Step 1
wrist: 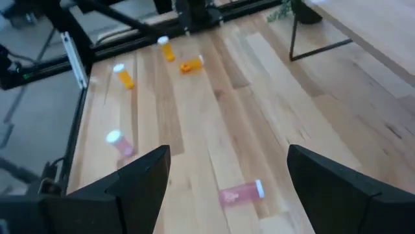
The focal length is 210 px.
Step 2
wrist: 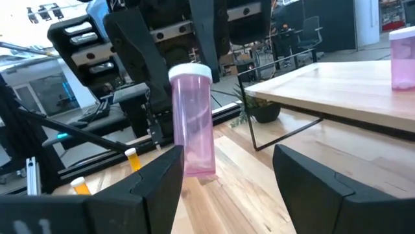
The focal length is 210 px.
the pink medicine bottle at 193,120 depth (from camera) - 0.116 metres
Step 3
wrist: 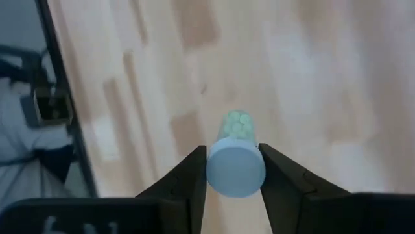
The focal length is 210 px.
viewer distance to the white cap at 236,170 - 0.088 metres
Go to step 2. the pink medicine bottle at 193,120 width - 0.022 metres
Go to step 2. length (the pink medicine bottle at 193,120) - 0.063 metres
